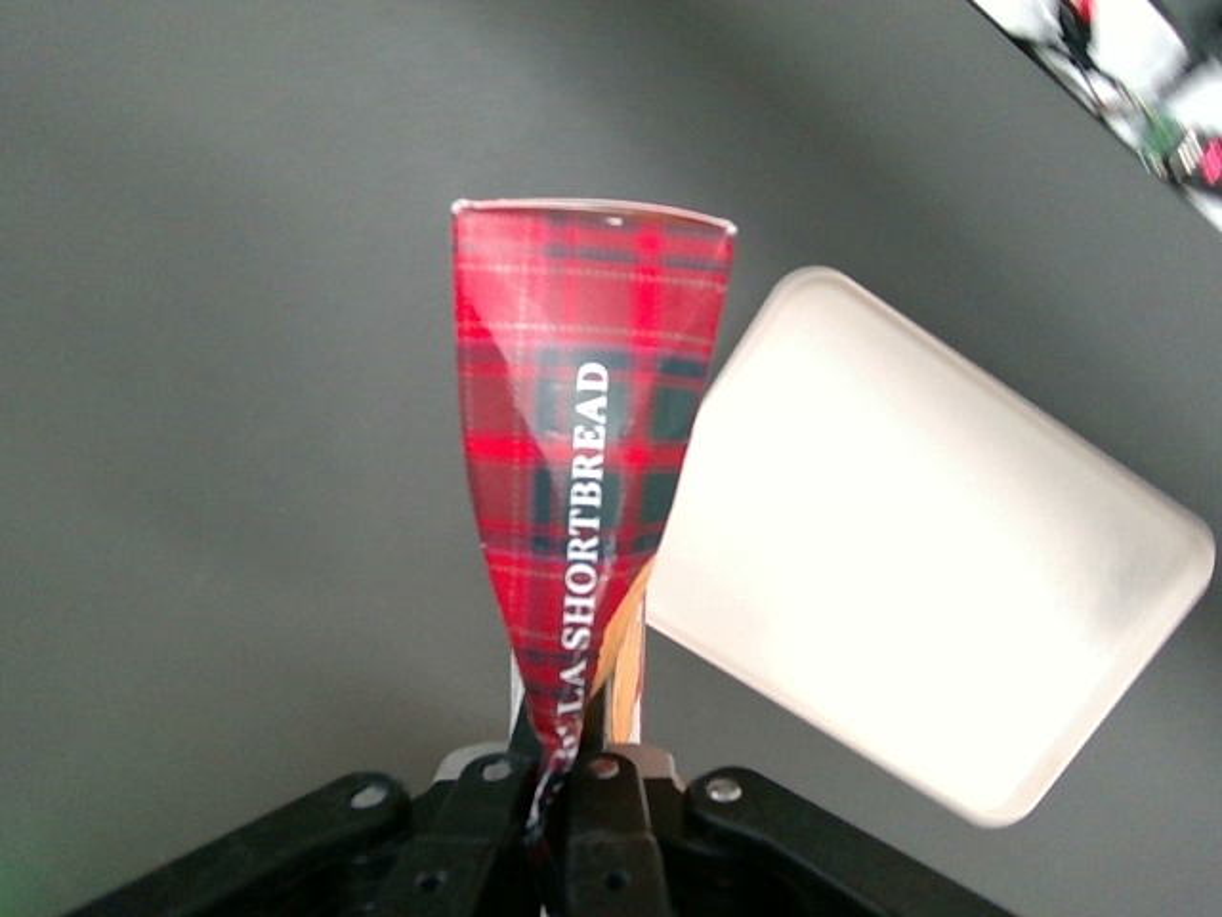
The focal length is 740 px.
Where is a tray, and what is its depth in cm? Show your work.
Position in the image: (917, 554)
Endpoints: (800, 717), (1018, 397)
Size in the image = sqrt((1018 - 800)^2 + (717 - 397)^2) = 387 px
True size ≈ 27.0 cm
Depth = focal length * true size / size in the image = 740 * 27.0 / 387 = 51.6 cm
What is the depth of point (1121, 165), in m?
0.477
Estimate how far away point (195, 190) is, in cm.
46.2
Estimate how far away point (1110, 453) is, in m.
0.509
